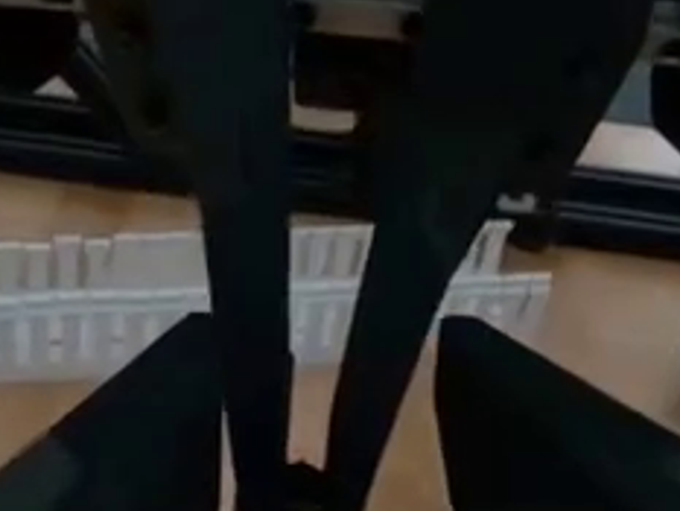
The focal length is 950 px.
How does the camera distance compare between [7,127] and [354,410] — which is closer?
[354,410]

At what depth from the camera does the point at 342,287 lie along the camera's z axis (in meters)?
0.449

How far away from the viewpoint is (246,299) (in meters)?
0.127

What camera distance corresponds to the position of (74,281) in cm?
43.2

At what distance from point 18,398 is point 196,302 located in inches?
3.53

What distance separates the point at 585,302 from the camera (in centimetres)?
54.8

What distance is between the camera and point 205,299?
1.374 ft

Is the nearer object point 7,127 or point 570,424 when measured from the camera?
point 570,424

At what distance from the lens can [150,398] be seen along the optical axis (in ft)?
0.263

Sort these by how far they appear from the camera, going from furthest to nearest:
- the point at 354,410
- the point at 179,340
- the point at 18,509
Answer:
the point at 354,410
the point at 179,340
the point at 18,509

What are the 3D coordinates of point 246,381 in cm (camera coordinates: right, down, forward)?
(-1.3, 1.6, 12.5)

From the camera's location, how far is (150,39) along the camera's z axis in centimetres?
13.7

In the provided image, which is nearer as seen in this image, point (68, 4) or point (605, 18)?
point (605, 18)

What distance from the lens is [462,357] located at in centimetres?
9.5

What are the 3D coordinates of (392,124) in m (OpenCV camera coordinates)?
(0.007, -0.018, 0.133)

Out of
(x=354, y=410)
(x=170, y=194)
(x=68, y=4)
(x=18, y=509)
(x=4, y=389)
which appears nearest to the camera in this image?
(x=18, y=509)

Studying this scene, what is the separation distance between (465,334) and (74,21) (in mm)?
110

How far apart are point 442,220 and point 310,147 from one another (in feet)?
1.528

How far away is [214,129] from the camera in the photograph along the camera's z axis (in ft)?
0.429

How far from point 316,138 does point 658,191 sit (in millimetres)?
221

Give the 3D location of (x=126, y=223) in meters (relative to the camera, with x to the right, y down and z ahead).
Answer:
(-0.120, -0.018, 0.524)

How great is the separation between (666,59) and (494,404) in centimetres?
9.1

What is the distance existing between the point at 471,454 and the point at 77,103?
0.529 metres
